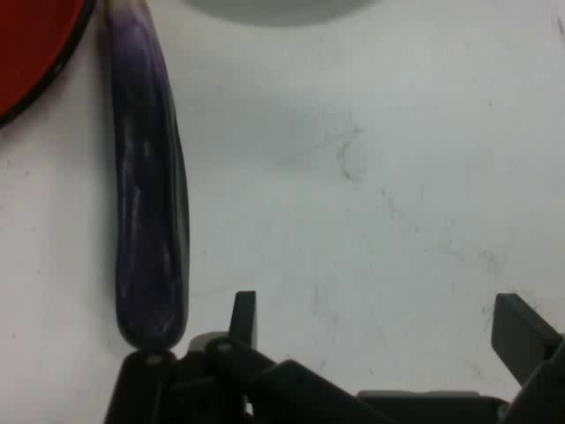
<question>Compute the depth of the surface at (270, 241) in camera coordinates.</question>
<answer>0.31 meters</answer>
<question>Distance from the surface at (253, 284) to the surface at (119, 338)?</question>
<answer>0.08 meters</answer>
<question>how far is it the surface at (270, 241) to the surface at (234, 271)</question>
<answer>0.03 meters</answer>
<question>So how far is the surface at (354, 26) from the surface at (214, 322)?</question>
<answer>0.19 meters</answer>
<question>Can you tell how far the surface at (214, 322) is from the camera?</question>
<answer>0.31 meters</answer>
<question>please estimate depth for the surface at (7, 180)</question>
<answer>0.30 meters</answer>
